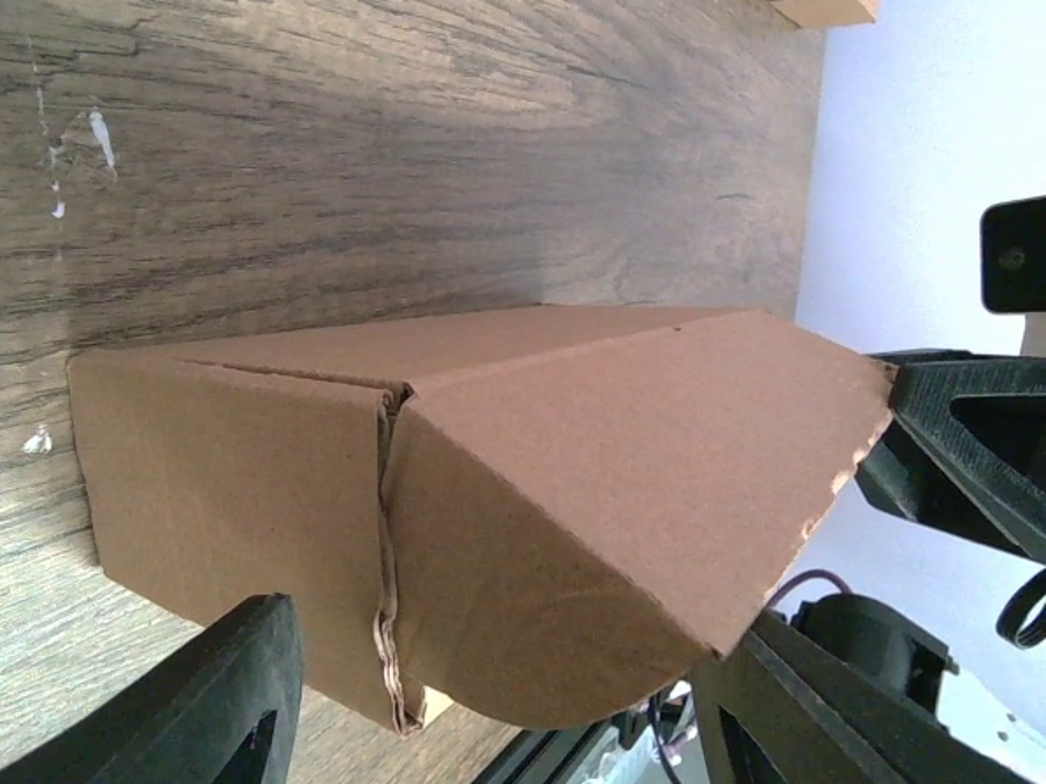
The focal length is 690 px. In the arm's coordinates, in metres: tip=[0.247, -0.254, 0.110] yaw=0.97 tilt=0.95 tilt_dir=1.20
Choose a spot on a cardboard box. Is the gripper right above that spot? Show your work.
Cardboard box: at (525, 511)
Where the gripper would land: (495, 631)
Error right in the image ≈ -0.004 m
Error up in the image ≈ 0.022 m
Image right, in the arm's axes = (cos(yaw), sin(yaw)) = (cos(0.97), sin(0.97)) = (0.565, 0.825)
Image up, in the arm's axes = (-sin(yaw), cos(yaw)) = (-0.825, 0.565)
Move = error right · image right + error up · image up = -0.004 · (0.565, 0.825) + 0.022 · (-0.825, 0.565) = (-0.020, 0.009) m
New position = tip + move = (0.247, -0.254) + (-0.020, 0.009) = (0.227, -0.245) m
Length of the move = √((-0.020)² + 0.009²) = 0.022 m
Lined up (within 0.02 m)? 0.022 ≥ 0.02, so no
